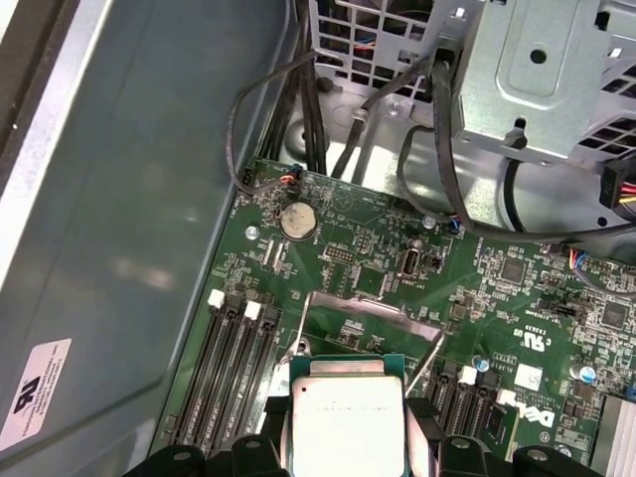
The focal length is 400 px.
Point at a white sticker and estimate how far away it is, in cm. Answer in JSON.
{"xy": [529, 377], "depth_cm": 21.1}
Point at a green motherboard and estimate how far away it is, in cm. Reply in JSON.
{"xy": [509, 303], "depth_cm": 21.6}
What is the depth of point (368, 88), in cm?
24.2
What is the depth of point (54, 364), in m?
0.118
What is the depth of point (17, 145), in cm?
7.9
